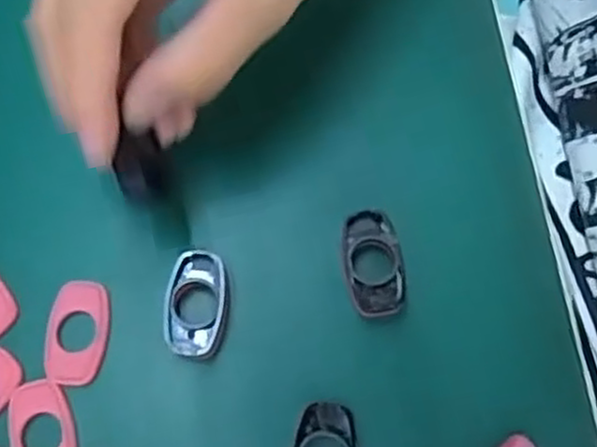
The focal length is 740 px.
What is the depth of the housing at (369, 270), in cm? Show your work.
Edges: (361, 210), (384, 317)
True size ~ 3.4 cm
Apparent size = sqrt((384 - 361)**2 + (317 - 210)**2) = 109 px
Depth = focal length * true size / apparent size = 740 * 3.4 / 109 = 23.1 cm
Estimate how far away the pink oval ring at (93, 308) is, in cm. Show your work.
Edges: (86, 280), (68, 387)
True size ~ 3.4 cm
Apparent size = sqrt((86 - 68)**2 + (387 - 280)**2) = 109 px
Depth = focal length * true size / apparent size = 740 * 3.4 / 109 = 23.1 cm
